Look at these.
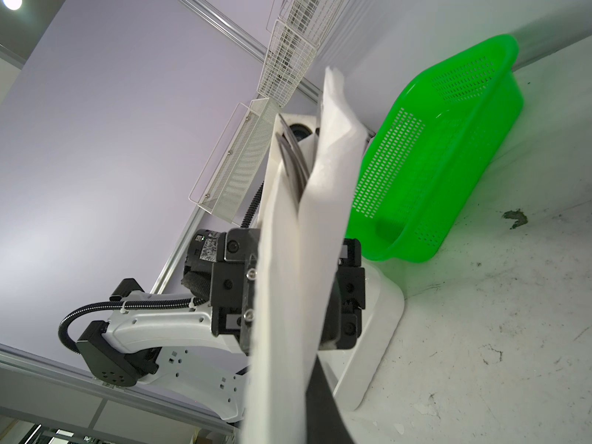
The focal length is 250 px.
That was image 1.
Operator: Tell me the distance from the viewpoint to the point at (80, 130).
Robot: 65.4 centimeters
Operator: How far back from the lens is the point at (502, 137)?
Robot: 39.3 centimeters
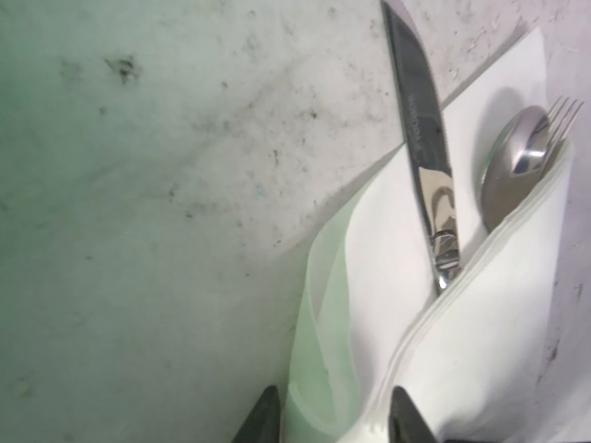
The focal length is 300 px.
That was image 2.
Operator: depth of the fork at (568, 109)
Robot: 13.6 centimeters
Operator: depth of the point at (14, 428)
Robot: 7.7 centimeters
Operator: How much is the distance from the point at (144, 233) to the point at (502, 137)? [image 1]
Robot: 83.6 centimeters
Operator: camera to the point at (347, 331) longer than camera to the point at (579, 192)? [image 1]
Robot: no
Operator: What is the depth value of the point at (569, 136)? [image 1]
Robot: 32.1 centimeters
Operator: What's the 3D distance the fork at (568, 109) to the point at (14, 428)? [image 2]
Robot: 23.3 centimeters
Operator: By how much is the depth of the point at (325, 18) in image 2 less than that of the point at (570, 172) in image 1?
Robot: 21.2 centimeters
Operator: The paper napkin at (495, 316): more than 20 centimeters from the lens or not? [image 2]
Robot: no
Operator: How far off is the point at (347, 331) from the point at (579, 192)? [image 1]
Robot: 32.9 centimeters
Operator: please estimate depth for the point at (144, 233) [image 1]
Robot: 70.8 centimeters
